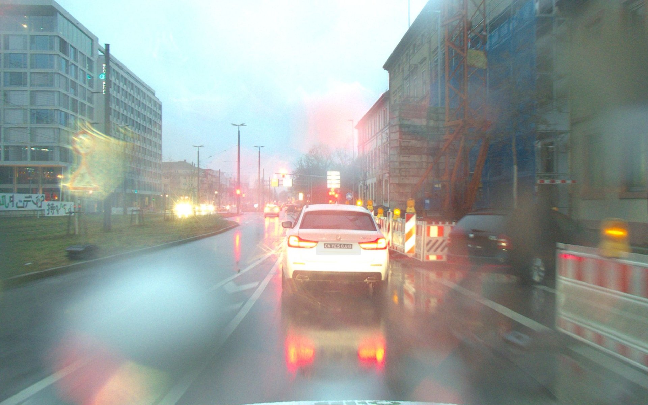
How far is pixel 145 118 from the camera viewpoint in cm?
1305

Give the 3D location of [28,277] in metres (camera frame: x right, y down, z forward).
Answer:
(-5.60, 1.38, 10.14)

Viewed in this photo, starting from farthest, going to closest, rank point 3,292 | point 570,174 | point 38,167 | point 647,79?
point 570,174 > point 647,79 > point 38,167 > point 3,292

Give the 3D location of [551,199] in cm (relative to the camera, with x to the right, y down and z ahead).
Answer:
(904, 1, 2220)

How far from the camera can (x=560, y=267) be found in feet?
19.7

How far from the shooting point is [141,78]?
1296cm

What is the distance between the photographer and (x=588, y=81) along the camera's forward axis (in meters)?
19.6

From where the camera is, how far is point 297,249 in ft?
27.2

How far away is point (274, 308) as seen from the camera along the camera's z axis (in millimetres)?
8016

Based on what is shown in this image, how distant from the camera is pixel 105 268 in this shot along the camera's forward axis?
1271 cm

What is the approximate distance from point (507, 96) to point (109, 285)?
38.6 feet

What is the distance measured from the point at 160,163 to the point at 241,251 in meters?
5.87

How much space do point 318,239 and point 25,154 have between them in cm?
787

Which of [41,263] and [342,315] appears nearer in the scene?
[342,315]

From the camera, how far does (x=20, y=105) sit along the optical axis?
12095mm

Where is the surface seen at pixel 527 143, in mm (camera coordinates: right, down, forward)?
(7026, -1889, 19370)

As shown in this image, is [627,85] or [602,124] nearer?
[627,85]

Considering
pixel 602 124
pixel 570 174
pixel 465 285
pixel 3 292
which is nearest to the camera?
pixel 3 292

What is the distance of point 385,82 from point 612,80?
8.76 m

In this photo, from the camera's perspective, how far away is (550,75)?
1983 centimetres

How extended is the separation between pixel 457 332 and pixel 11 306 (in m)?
10.4

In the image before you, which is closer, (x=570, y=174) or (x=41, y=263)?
(x=41, y=263)

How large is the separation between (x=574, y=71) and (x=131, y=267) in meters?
16.9
